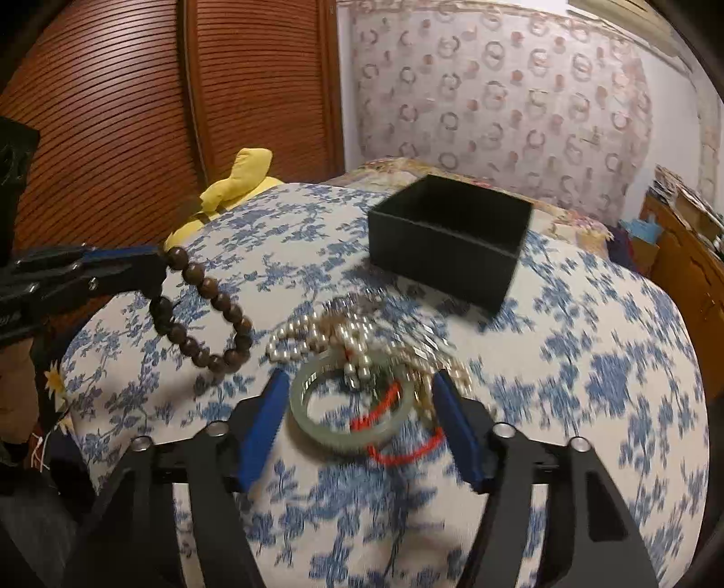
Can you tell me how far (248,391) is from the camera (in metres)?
0.173

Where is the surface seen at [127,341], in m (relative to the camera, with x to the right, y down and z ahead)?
(-0.236, 0.037, 0.208)

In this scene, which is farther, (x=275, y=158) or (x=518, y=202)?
(x=275, y=158)

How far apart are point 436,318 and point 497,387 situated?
2.85 inches

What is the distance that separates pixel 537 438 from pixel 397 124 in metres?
2.300

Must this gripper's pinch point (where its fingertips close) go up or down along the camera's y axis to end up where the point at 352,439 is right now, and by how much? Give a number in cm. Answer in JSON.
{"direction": "down", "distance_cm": 3.0}

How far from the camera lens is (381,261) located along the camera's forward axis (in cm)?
25.3

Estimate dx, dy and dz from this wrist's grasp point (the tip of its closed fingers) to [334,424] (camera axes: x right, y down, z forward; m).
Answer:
(-0.016, 0.035, 0.025)

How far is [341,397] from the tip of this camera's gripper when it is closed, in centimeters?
4.6

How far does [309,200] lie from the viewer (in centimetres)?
39.3

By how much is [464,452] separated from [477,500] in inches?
2.85

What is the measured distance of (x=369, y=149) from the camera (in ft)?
6.969

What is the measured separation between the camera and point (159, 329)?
12.2 cm

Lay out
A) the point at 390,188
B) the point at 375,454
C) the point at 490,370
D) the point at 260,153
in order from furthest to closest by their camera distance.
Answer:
the point at 390,188, the point at 260,153, the point at 490,370, the point at 375,454

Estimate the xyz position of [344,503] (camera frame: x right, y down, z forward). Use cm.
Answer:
(-0.9, 10.4, 11.9)

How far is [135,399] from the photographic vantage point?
0.162m

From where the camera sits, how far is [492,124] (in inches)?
59.52

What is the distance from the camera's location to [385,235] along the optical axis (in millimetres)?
230

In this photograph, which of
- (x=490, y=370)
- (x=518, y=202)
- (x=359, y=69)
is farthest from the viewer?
(x=359, y=69)

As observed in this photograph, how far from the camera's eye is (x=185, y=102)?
58.1 cm

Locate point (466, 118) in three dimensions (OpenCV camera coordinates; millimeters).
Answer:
(764, -1338, 1577)

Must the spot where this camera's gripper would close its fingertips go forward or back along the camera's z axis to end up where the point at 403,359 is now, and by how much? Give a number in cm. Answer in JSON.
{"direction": "forward", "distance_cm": 4.2}

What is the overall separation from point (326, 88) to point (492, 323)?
4.545ft

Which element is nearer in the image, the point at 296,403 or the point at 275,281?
the point at 296,403

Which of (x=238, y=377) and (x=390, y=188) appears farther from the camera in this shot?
(x=390, y=188)

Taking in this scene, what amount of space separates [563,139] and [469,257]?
2.026 metres

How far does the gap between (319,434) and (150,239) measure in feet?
2.969
